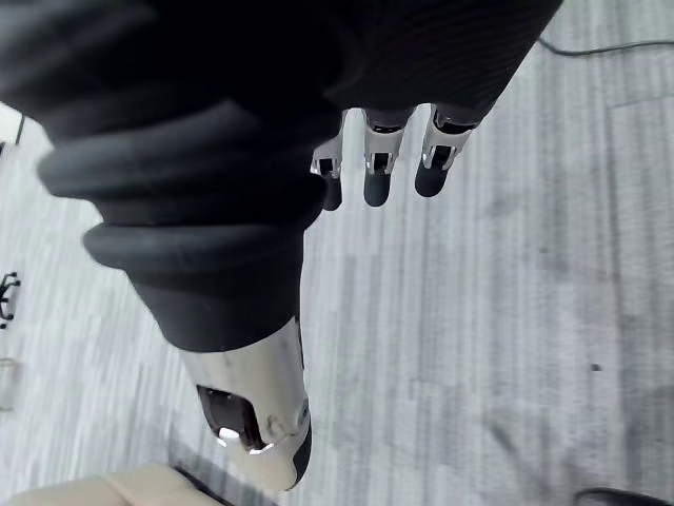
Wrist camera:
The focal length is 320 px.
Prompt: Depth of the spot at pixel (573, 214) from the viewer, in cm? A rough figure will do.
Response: 48 cm.

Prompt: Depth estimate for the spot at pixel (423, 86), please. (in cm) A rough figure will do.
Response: 7 cm.

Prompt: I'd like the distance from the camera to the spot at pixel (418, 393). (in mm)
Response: 563 mm.

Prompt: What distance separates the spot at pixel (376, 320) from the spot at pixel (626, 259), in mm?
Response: 395 mm.

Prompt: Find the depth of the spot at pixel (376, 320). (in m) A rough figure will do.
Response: 0.64 m.

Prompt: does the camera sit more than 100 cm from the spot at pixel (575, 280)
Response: No.

